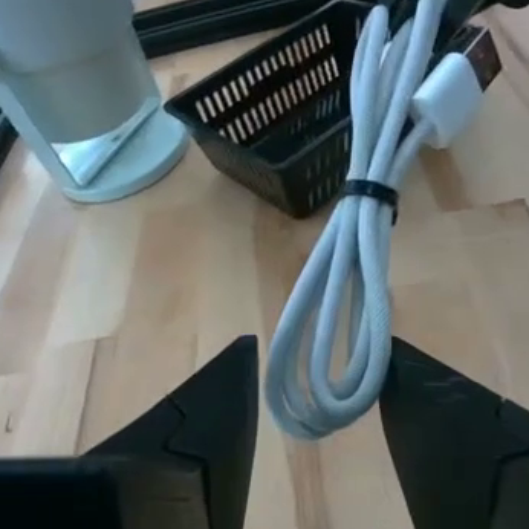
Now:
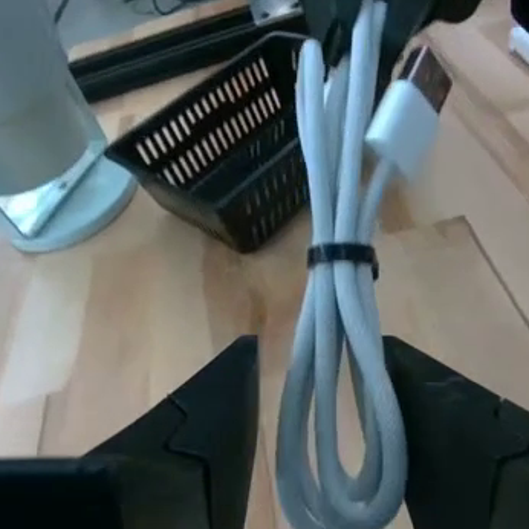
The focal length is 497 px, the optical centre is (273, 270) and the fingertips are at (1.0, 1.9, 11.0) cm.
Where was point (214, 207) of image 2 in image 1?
[276, 167]
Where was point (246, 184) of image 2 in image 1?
[310, 147]
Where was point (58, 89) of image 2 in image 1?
[121, 40]
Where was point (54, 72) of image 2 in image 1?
[119, 21]
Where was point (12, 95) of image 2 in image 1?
[78, 41]
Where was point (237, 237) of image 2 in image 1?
[293, 201]
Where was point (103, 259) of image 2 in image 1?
[153, 214]
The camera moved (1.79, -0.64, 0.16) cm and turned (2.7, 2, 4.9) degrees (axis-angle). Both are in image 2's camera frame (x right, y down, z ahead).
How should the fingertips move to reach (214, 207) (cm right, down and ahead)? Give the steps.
Match in image 1: (276, 167)
Lens distortion: small
With the camera's turn undone = (276, 167) rotated by (-2.7, -2, -4.9) degrees = (251, 192)
Shift in x = 251 - 214 = 37 px
Pixels from centre = 251 - 273 = -22 px
Depth = (focal length · move right - pixels from centre · move ahead) / shift = (497 · 1.79 - (-22) · 0.16) / 37 = (889.63 - (-3.52)) / 37 = 893.15 / 37 = 24.1 cm
Right of the camera = (x - centre x) · depth / focal length = (214 - 273) · 24.1 / 497 = -2.9 cm
Down from the camera = (y - centre y) · depth / focal length = (207 - 270) · 24.1 / 497 = -3.1 cm
From the fingertips = (right, down, depth) - fingertips = (-2.9, -3.1, 24.1) - (1.0, 1.9, 11.0) = (-3.9, -5.0, 13.1) cm
Is that point where the fingertips would close? no
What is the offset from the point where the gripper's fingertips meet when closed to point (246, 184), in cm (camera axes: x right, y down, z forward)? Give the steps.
Match in image 1: (310, 147)
Lens distortion: small
With the camera's turn undone = (310, 147) rotated by (-2.7, -2, -4.9) degrees = (283, 170)
Shift in x = 283 - 246 = 37 px
Pixels from centre = 283 - 273 = 10 px
Depth = (focal length · move right - pixels from centre · move ahead) / shift = (497 · 1.79 - 10 · 0.16) / 37 = (889.63 - 1.6) / 37 = 888.03 / 37 = 24.0 cm
Right of the camera = (x - centre x) · depth / focal length = (246 - 273) · 24.0 / 497 = -1.3 cm
Down from the camera = (y - centre y) · depth / focal length = (184 - 270) · 24.0 / 497 = -4.2 cm
From the fingertips = (right, down, depth) - fingertips = (-1.3, -4.2, 24.0) - (1.0, 1.9, 11.0) = (-2.3, -6.1, 13.0) cm
Is that point where the fingertips would close? no
